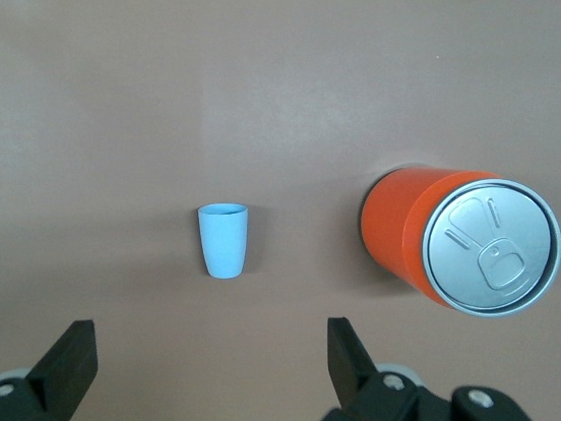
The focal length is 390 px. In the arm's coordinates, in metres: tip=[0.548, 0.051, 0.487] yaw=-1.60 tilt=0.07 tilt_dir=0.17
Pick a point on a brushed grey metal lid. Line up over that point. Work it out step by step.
Brushed grey metal lid: pixel (492, 233)
Spot straight below the gripper: (233, 202)
Offset right in the picture ≈ 0.310 m
Offset up in the picture ≈ -0.020 m
Picture right, in the arm's axes = (cos(yaw), sin(yaw)) = (cos(-1.60), sin(-1.60)) = (-0.029, -1.000)
Picture up, in the arm's axes = (-sin(yaw), cos(yaw)) = (1.000, -0.029)
Move = offset right * picture right + offset up * picture up = 0.310 * (-0.029, -1.000) + (-0.020) * (1.000, -0.029) = (-0.029, -0.309) m
Target = tip + move = (0.548, 0.051) + (-0.029, -0.309) = (0.519, -0.258) m
Length of the move = sqrt((-0.029)^2 + (-0.309)^2) = 0.310 m
Lined up before moving (within 0.02 m)? 0.310 >= 0.02, so no
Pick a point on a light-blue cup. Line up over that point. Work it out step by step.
Light-blue cup: pixel (223, 221)
Spot straight below the gripper: (233, 202)
Offset right in the picture ≈ -0.014 m
Offset up in the picture ≈ -0.021 m
Picture right, in the arm's axes = (cos(yaw), sin(yaw)) = (cos(-1.60), sin(-1.60)) = (-0.029, -1.000)
Picture up, in the arm's axes = (-sin(yaw), cos(yaw)) = (1.000, -0.029)
Move = offset right * picture right + offset up * picture up = -0.014 * (-0.029, -1.000) + (-0.021) * (1.000, -0.029) = (-0.021, 0.015) m
Target = tip + move = (0.548, 0.051) + (-0.021, 0.015) = (0.527, 0.066) m
Length of the move = sqrt((-0.021)^2 + 0.015^2) = 0.026 m
Lined up before moving (within 0.02 m)? 0.026 >= 0.02, so no
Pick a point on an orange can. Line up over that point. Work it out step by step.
Orange can: pixel (470, 236)
Spot straight below the gripper: (233, 202)
Offset right in the picture ≈ 0.283 m
Offset up in the picture ≈ -0.024 m
Picture right, in the arm's axes = (cos(yaw), sin(yaw)) = (cos(-1.60), sin(-1.60)) = (-0.029, -1.000)
Picture up, in the arm's axes = (-sin(yaw), cos(yaw)) = (1.000, -0.029)
Move = offset right * picture right + offset up * picture up = 0.283 * (-0.029, -1.000) + (-0.024) * (1.000, -0.029) = (-0.032, -0.282) m
Target = tip + move = (0.548, 0.051) + (-0.032, -0.282) = (0.516, -0.231) m
Length of the move = sqrt((-0.032)^2 + (-0.282)^2) = 0.284 m
Lined up before moving (within 0.02 m)? 0.284 >= 0.02, so no
